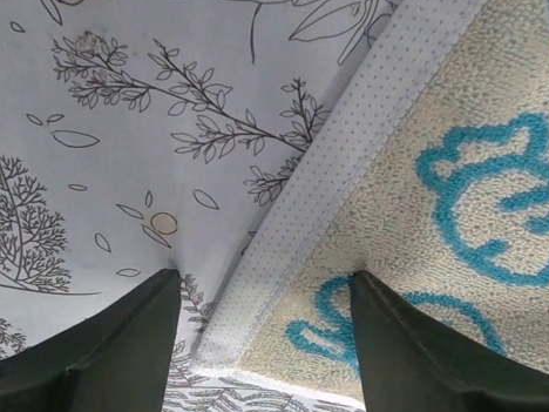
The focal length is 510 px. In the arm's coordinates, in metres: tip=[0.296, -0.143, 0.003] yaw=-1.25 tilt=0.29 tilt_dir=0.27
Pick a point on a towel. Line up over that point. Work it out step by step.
Towel: at (546, 200)
Going straight down, the gripper lands at: (264, 279)
Error right in the picture: about 0.075 m
Error up in the picture: about 0.029 m
Picture right, in the arm's axes = (cos(yaw), sin(yaw)) = (cos(-1.25), sin(-1.25)) = (0.315, -0.949)
Picture up, in the arm's axes = (-sin(yaw), cos(yaw)) = (0.949, 0.315)
Move = error right * picture right + error up * picture up = 0.075 * (0.315, -0.949) + 0.029 * (0.949, 0.315) = (0.051, -0.062) m
Target = tip + move = (0.296, -0.143) + (0.051, -0.062) = (0.347, -0.205) m
Distance to move = sqrt(0.051^2 + (-0.062)^2) = 0.080 m
Lined up already (within 0.02 m)? 0.080 >= 0.02, so no
